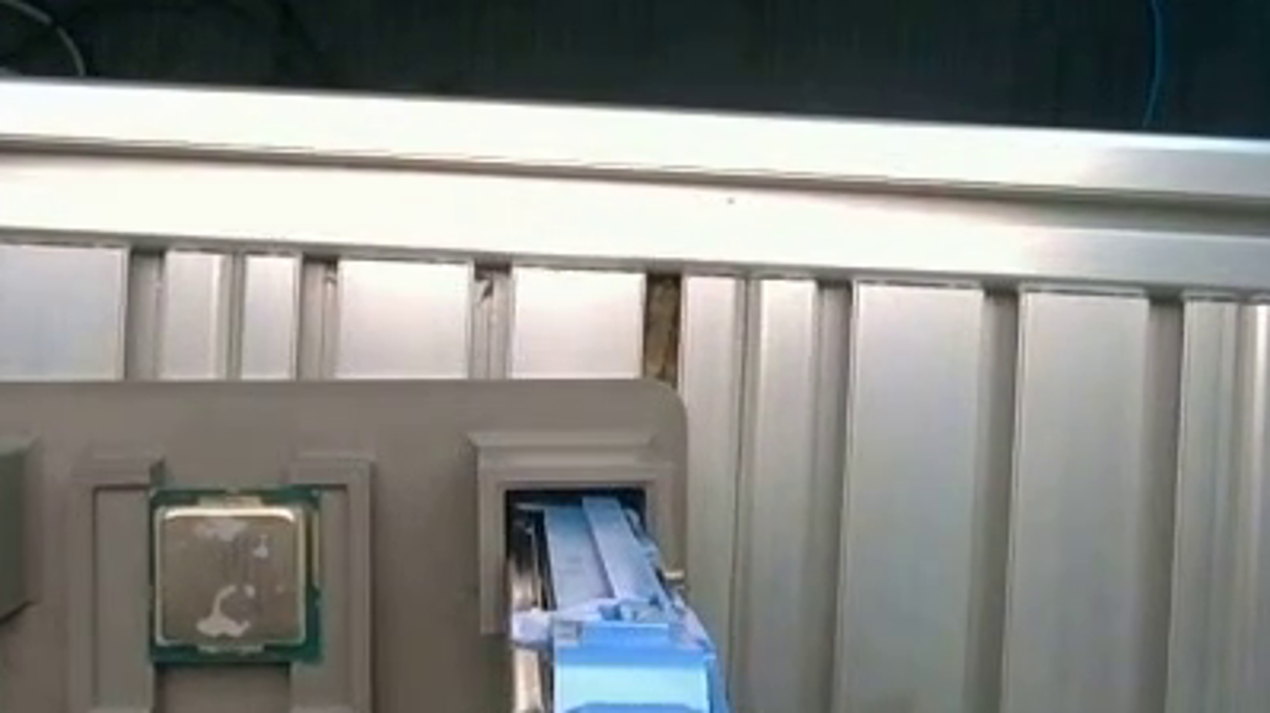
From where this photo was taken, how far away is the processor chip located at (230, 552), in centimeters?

Somewhere near 27.0 centimeters.

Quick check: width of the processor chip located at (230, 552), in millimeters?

Looks like 34 millimeters.

